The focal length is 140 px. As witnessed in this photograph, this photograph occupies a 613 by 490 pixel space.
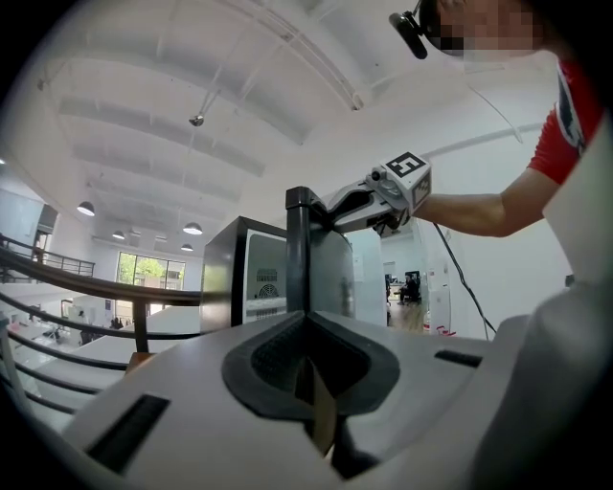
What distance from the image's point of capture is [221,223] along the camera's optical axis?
504.8 centimetres

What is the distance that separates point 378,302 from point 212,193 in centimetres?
514.3

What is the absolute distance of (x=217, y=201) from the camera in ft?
13.058

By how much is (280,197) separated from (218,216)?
3448mm

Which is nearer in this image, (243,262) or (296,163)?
(243,262)

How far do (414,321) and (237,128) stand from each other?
18.206 feet

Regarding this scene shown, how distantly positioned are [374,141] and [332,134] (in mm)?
793

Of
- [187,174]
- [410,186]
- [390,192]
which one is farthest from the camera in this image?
[187,174]

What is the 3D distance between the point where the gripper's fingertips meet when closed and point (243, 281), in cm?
19.9

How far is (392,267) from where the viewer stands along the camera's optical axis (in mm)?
4334

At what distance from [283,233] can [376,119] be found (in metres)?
2.183

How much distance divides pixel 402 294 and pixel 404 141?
459.7 centimetres

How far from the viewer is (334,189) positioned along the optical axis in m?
1.777

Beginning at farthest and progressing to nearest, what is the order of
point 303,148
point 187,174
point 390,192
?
point 187,174
point 303,148
point 390,192

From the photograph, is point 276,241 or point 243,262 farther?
point 276,241

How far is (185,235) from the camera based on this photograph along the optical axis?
4.851m

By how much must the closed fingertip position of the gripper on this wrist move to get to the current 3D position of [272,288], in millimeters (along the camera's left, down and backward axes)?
(137, 123, -424)

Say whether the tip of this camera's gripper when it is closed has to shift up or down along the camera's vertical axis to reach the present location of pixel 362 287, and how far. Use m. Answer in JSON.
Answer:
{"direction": "down", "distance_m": 0.977}

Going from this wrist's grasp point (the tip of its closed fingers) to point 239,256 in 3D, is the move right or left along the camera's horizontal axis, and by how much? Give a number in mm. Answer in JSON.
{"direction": "left", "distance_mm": 136}

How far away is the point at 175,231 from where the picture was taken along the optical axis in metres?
4.533

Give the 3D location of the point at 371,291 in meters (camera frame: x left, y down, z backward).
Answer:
(-1.438, 1.081, -2.953)

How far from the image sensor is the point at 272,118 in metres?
1.945

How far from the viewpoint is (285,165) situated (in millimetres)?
2719

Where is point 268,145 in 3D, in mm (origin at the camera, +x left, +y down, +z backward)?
(781, -2025, -2635)

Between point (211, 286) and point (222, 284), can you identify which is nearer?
point (222, 284)

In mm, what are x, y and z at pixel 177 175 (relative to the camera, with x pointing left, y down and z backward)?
(3273, -1718, -2760)

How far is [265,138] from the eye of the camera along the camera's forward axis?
244.1cm
